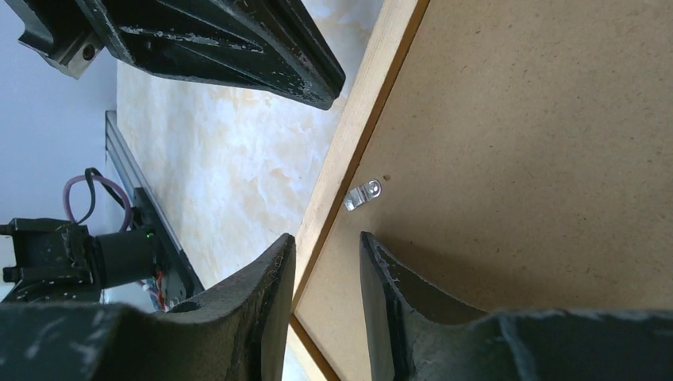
Estimate the camera's range to pixel [402, 336]. Roughly is fine. Reply in plain English.
From the viewpoint of this photo, pixel [402, 336] is 6 centimeters away.
If I'm looking through this camera, how far away is pixel [17, 168]? Roughly is fine. Reply in plain English.
Pixel [17, 168] has a depth from the camera of 55 centimeters.
Which one is closer to the lens, pixel [136, 87] or pixel [631, 39], in this image? Reply in plain English.
Depth-wise, of pixel [136, 87] and pixel [631, 39], the nearer is pixel [631, 39].
Give the depth of pixel [86, 22] relative to the camera. Roughly is fine. Reply in plain English.
The camera depth at pixel [86, 22] is 12 centimeters.
Between pixel [402, 336] and pixel [86, 22], how far is it? Roughly is fine. Reply in plain English.
Measured point to point, pixel [86, 22] and pixel [402, 336] are 14 centimeters apart.
I'd like the distance from the camera to pixel [241, 252]. Roughly is fine. Reply in plain English.
The camera is separated from pixel [241, 252] by 28 centimeters.
How far does pixel [620, 298] lie from the point of view of this shot? Roughly is fine. Reply in plain English.
The camera depth at pixel [620, 298] is 9 centimeters.
